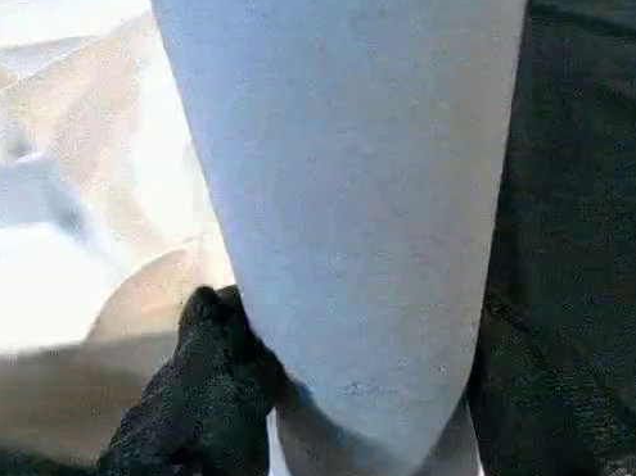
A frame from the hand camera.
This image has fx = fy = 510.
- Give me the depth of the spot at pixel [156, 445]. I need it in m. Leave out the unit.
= 0.065
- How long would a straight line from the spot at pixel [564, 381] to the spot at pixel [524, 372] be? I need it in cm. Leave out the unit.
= 0.6
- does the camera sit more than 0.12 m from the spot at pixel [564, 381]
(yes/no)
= no
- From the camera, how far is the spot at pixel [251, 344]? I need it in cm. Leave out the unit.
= 8.5
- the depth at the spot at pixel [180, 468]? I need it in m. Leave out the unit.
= 0.062
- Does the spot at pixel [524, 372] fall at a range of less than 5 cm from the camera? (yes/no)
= no
